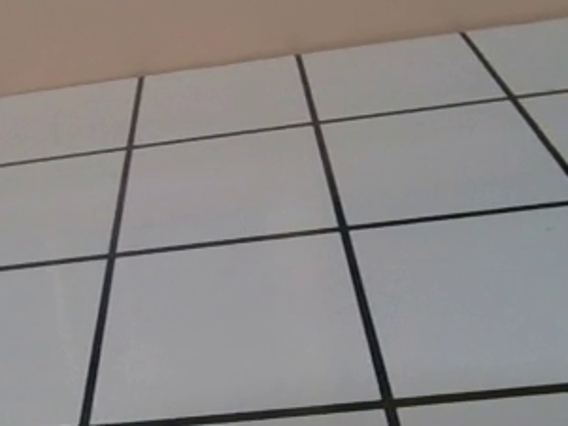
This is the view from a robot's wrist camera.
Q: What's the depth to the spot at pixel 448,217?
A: approximately 0.324 m
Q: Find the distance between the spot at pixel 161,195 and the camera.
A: approximately 0.359 m
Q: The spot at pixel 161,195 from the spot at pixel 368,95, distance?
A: approximately 0.138 m
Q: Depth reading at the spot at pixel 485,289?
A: approximately 0.284 m
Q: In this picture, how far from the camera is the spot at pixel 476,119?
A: approximately 0.396 m
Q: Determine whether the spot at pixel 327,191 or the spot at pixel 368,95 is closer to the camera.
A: the spot at pixel 327,191
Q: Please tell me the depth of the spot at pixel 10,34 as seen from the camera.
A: approximately 0.465 m
